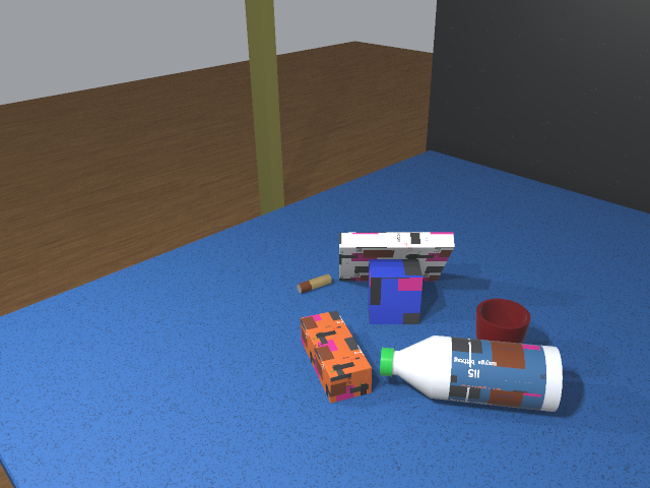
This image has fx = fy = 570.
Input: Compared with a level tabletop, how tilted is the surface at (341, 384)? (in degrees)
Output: 90
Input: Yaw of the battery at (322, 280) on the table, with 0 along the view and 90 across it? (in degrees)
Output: 58
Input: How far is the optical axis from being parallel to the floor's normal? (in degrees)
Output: 61
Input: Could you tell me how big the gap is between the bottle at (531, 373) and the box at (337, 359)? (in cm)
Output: 0.8
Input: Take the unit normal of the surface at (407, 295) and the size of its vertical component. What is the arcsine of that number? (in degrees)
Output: 0
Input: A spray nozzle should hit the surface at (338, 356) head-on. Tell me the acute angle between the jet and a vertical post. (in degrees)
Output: 0
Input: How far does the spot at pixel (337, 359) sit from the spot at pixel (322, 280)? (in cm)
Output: 20.4
